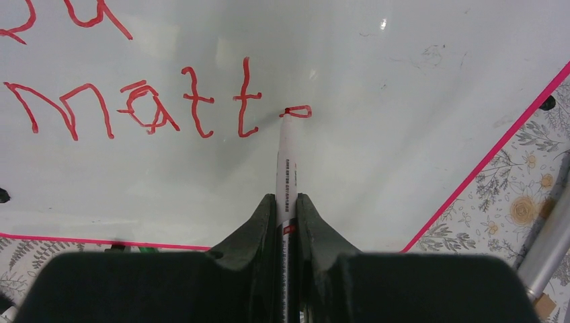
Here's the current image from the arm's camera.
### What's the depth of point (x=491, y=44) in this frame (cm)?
Roughly 15.3 cm

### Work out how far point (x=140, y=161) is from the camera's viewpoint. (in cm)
Roughly 20.9 cm

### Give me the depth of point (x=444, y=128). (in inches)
Roughly 7.6 in

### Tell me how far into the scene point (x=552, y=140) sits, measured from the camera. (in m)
Roughly 0.401 m

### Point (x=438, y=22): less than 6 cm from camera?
No

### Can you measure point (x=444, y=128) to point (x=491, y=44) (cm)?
Roughly 5.6 cm

